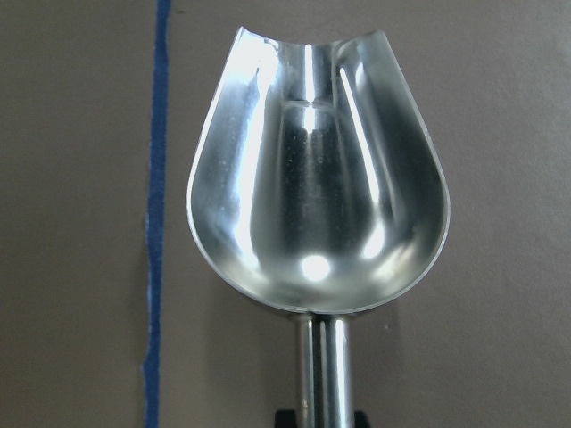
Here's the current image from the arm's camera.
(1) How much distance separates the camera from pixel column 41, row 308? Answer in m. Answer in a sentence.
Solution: Along the camera's viewing axis, pixel column 41, row 308 is 0.224 m out.
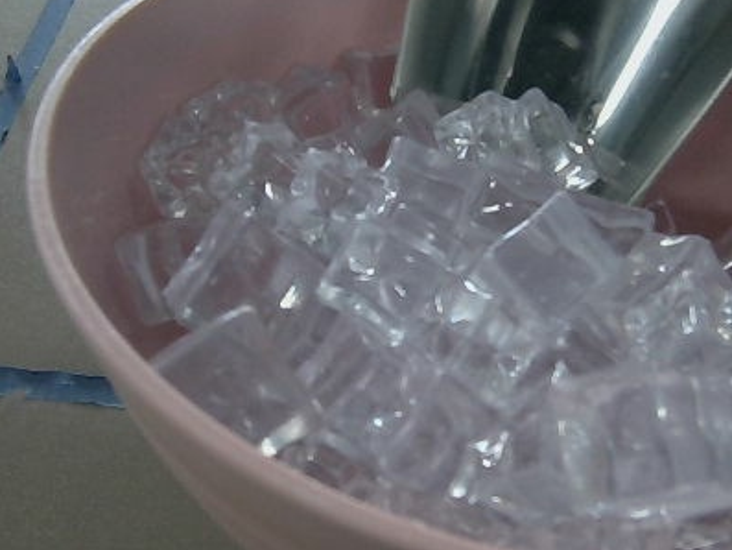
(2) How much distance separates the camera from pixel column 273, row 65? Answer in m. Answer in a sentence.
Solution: Along the camera's viewing axis, pixel column 273, row 65 is 0.226 m out.
